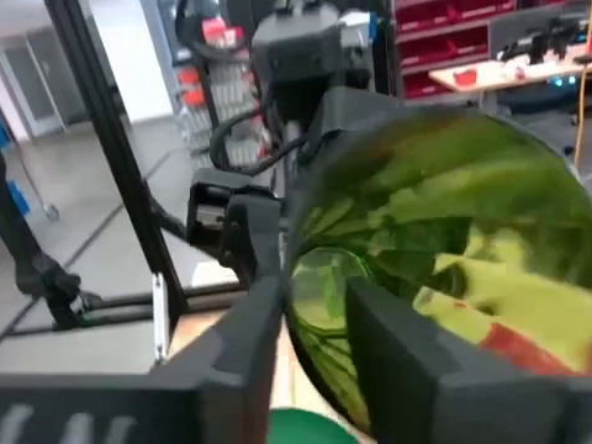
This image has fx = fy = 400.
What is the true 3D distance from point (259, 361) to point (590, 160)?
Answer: About 3.34 m.
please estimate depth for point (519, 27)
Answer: About 2.36 m.
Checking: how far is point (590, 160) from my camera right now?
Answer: About 2.75 m.
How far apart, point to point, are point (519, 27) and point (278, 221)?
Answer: About 2.72 m.
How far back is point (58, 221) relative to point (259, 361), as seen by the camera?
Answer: About 3.62 m.
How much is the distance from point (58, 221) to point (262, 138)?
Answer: About 2.29 m.
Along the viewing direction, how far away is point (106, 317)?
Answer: About 0.80 m.
